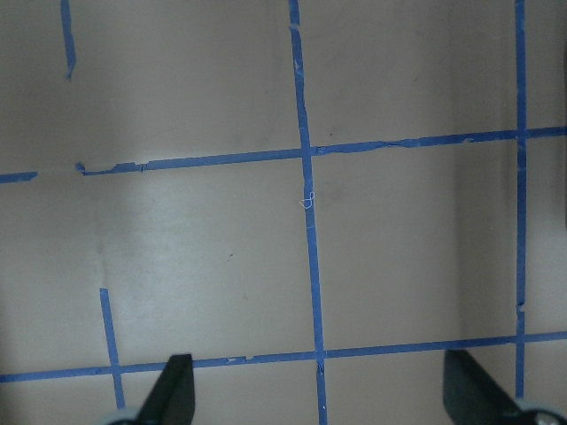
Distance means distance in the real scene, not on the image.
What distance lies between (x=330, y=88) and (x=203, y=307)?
0.29 m

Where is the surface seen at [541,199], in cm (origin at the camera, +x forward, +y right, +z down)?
(46.1, 28.9, -1.6)

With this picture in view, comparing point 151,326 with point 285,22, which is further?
point 151,326

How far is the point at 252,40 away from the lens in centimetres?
43.5

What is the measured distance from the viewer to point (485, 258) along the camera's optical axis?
47.2 centimetres

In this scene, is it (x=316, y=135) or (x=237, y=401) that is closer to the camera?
(x=316, y=135)

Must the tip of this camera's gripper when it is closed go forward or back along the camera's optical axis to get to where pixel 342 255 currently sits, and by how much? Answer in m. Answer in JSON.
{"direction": "forward", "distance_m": 0.311}

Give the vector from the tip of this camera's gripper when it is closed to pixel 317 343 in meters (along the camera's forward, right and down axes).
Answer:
(0.328, 0.027, 0.097)

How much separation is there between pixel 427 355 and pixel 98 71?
0.49 m

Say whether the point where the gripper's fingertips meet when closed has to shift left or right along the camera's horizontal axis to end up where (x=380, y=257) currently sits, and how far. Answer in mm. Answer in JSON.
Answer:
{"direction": "right", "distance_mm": 97}

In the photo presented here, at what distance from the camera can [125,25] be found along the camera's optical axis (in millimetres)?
432

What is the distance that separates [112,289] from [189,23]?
307mm

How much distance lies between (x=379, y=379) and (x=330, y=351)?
0.07 m

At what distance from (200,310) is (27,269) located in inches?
8.01

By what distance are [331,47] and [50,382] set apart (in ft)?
1.66

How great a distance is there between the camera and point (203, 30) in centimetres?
43.4

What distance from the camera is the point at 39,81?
17.33 inches

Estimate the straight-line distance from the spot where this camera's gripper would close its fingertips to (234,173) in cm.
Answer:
32.1

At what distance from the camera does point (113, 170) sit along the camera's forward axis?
455 mm

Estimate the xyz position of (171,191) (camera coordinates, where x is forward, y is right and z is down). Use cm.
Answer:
(45.9, -12.6, -2.5)

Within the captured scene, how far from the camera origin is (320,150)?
45.3cm

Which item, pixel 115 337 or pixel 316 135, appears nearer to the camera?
pixel 316 135

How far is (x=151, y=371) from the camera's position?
19.35 inches

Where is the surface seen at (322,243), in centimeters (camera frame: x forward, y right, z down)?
(46.9, 4.4, 3.4)

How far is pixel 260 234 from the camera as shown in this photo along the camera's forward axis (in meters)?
0.47
